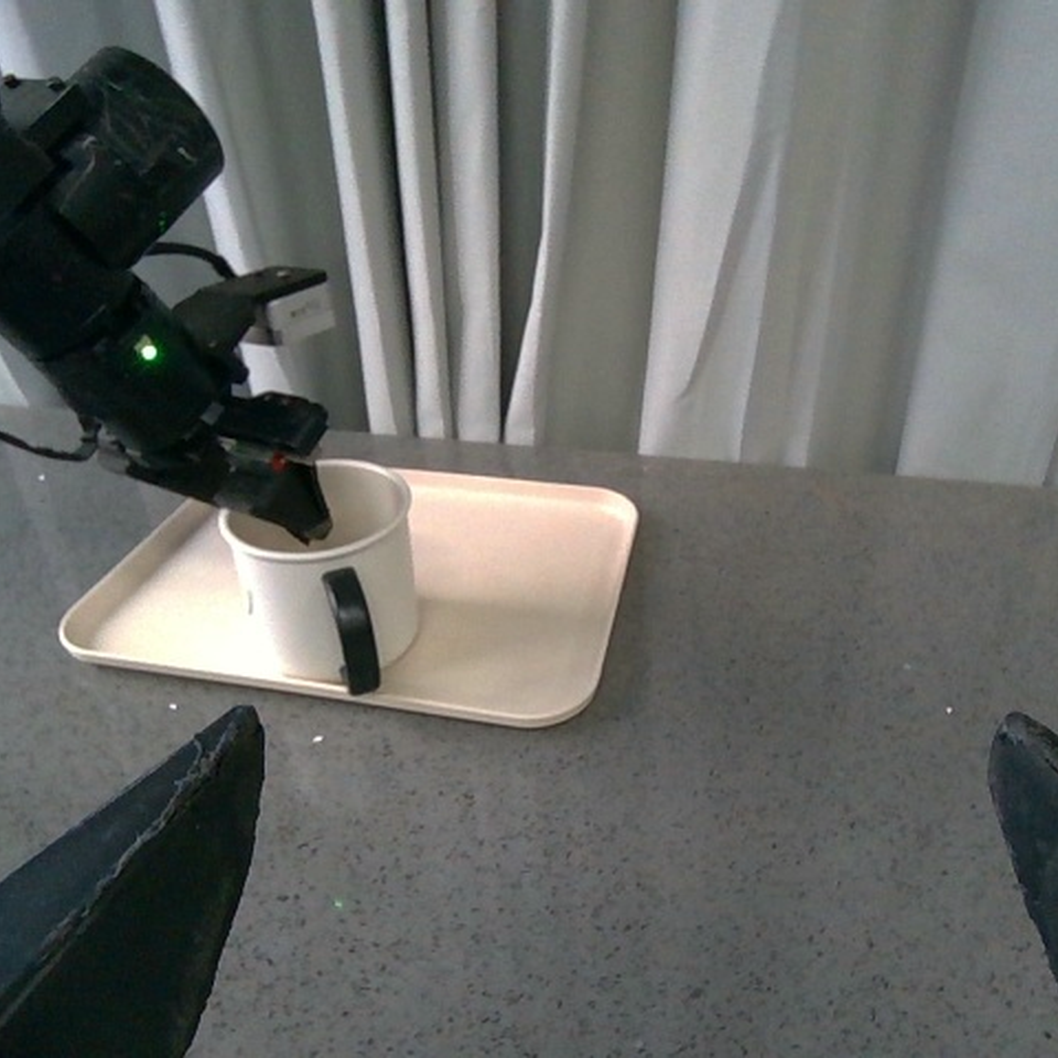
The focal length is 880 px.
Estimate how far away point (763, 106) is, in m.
0.494
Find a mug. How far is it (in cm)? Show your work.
Location: (331, 600)
Edge pixels: (247, 609), (410, 554)
Span in pixels = sqrt((410 - 247)^2 + (609 - 554)^2) = 172 px
Actual span ≈ 8.6 cm
Depth = focal length * actual span / span in pixels = 880 * 8.6 / 172 = 44.0 cm
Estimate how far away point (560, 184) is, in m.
0.556
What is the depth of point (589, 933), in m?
0.340
